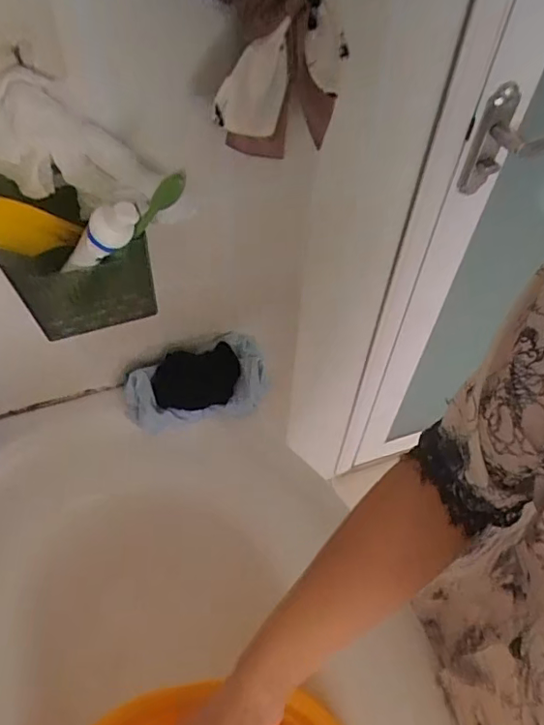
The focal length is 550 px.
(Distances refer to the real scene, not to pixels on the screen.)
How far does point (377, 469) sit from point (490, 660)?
3.963 ft

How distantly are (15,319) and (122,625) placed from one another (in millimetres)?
407

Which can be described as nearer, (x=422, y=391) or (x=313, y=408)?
(x=313, y=408)

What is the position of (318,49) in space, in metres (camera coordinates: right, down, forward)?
(0.036, -0.242, 0.425)

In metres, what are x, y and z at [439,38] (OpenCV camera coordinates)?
(0.173, -0.334, 0.564)

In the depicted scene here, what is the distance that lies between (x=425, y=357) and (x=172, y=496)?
73.3 centimetres

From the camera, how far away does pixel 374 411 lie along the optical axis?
1346 mm

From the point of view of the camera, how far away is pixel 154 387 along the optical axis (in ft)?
2.086

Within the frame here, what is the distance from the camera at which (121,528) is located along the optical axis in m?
0.678

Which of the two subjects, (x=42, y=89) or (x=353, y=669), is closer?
(x=42, y=89)

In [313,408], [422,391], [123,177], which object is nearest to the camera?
[123,177]

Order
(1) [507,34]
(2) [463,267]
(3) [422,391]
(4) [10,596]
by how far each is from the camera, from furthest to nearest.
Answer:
1. (3) [422,391]
2. (2) [463,267]
3. (4) [10,596]
4. (1) [507,34]

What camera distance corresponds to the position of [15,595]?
0.662m

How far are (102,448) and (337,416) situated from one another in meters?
0.708

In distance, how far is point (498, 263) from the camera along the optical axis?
3.205 ft

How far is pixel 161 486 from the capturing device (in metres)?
0.670

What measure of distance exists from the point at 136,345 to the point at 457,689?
0.461 m

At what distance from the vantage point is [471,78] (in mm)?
617

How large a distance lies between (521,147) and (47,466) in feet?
2.473

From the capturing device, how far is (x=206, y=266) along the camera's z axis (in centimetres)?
72.7

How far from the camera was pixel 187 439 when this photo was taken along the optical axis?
0.655 m

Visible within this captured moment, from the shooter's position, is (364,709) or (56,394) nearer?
(364,709)

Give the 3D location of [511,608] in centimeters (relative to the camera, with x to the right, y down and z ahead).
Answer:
(17.9, 18.4, 41.0)
